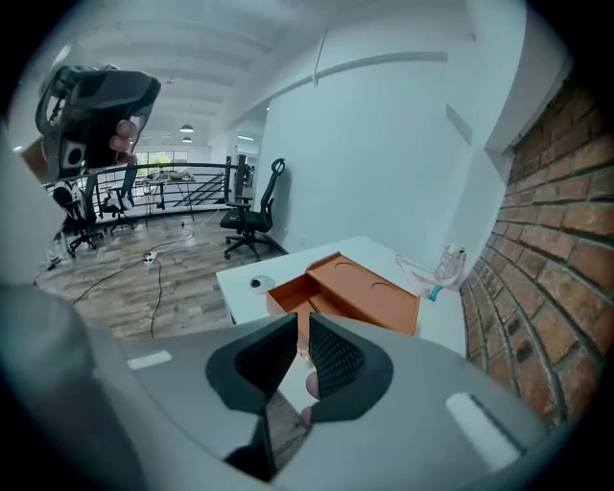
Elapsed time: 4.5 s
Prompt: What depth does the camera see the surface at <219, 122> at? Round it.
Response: 3.6 meters

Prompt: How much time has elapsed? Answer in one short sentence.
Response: The elapsed time is 4.5 seconds.

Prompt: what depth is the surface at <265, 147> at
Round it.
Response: 1.9 meters

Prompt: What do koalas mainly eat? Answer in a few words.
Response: Eucalyptus leaves

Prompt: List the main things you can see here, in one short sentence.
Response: There is a gripper, an orange-brown box on a white table, office chairs, cables on the floor, a brick wall and a hand holding a device.

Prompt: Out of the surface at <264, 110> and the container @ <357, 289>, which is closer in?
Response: The container @ <357, 289>

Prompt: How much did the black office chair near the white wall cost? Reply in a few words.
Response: Can't tell from the photo.

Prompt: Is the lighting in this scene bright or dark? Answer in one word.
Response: Bright

